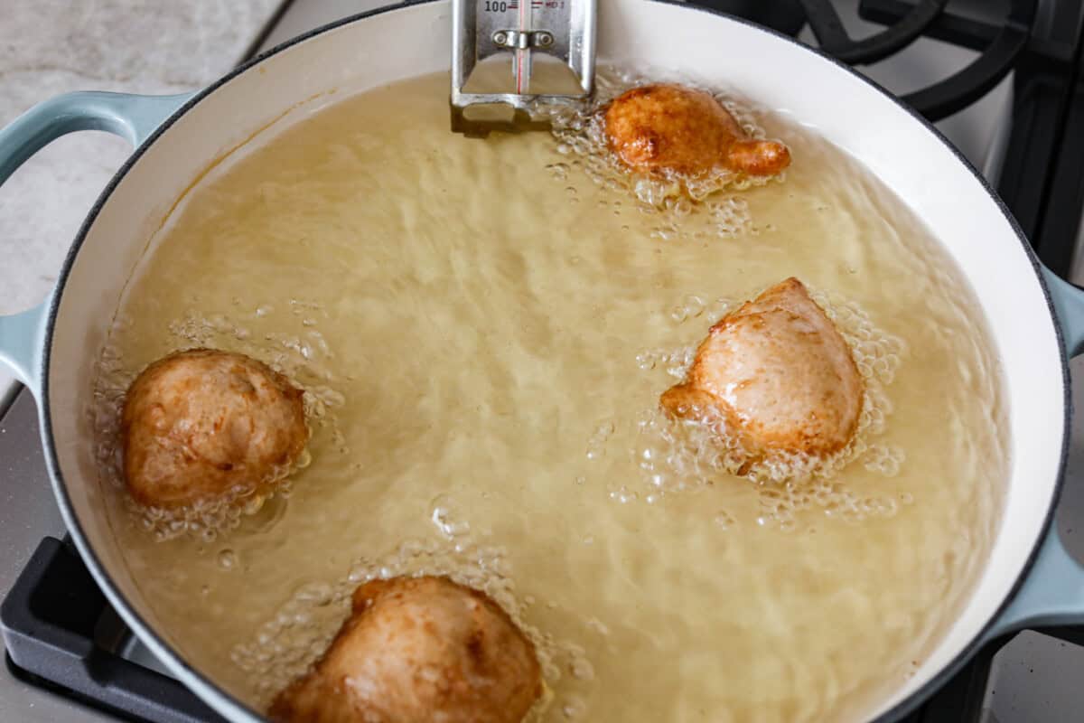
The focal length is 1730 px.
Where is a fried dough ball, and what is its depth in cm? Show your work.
Pixel: (775, 377)
Edge pixels: (693, 364), (862, 390)
Size in the image = √((862 - 693)² + (390 - 364)²) = 171 px
True size ≈ 5.3 cm
Depth = focal length × true size / size in the image = 1730 × 5.3 / 171 = 53.6 cm
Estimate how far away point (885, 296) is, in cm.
59.2
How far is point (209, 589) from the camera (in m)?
0.512
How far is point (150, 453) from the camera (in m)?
0.512
